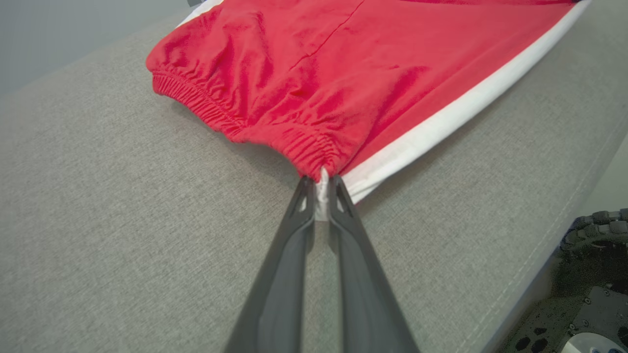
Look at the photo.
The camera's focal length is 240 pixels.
Depth reading at the point at (309, 338)? Roughly is fine. Answer in a sentence.

From where the picture was taken, the point at (309, 338) is about 0.13 m away.

Please compare the point at (480, 133) and the point at (467, 302) and say which is nearer to the camera. Answer in a sentence.

Weighing the point at (480, 133) against the point at (467, 302) for camera distance, the nearer is the point at (467, 302).

How much distance separates the camera from the point at (468, 47)? Roughly is fine. Answer in a sentence.

From the lens, the point at (468, 47) is about 0.21 m away.

How far is the point at (309, 338) located from the point at (480, 133)? Roughly is fine. Answer in a sentence.

The Euclidean distance from the point at (309, 338) to the point at (480, 133) measures 0.19 m.

